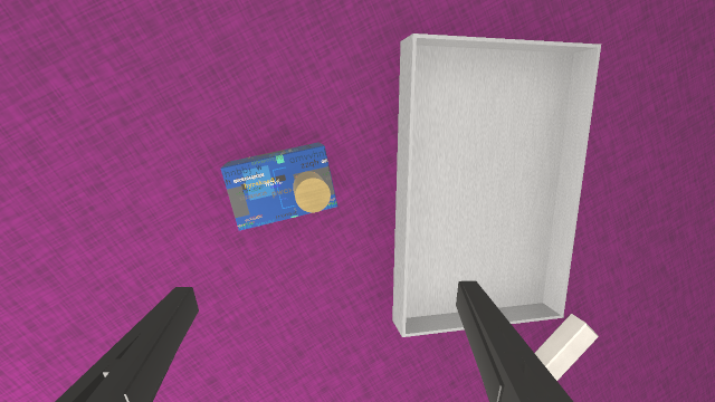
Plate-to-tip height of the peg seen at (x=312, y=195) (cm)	3.3 centimetres
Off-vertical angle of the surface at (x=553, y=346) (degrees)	1°
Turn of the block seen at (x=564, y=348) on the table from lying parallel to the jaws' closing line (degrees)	45°
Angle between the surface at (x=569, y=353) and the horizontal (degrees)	1°
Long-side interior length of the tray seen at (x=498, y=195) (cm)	24.9 centimetres
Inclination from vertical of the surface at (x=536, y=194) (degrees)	90°
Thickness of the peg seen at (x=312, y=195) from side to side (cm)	2.3 centimetres
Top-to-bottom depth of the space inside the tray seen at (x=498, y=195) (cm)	2.6 centimetres
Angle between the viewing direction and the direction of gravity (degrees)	17°
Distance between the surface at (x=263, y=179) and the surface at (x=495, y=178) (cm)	21.4 centimetres
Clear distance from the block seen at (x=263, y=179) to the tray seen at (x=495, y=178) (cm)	6.0 centimetres
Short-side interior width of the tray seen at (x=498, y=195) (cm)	16.3 centimetres
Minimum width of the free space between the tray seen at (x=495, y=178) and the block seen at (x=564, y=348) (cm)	3.7 centimetres
